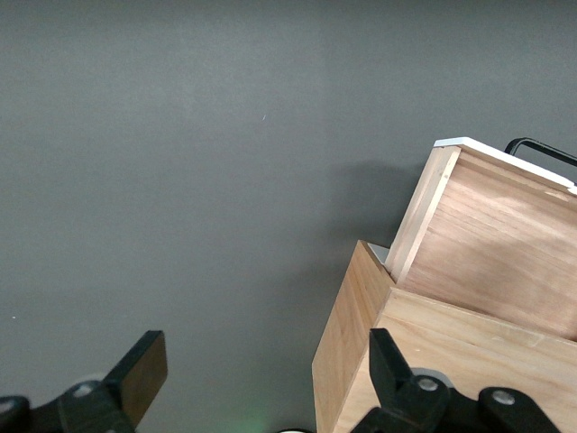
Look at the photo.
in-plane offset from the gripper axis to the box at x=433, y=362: 178 mm to the right and 127 mm down.
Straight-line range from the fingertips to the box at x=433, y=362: 324 mm.
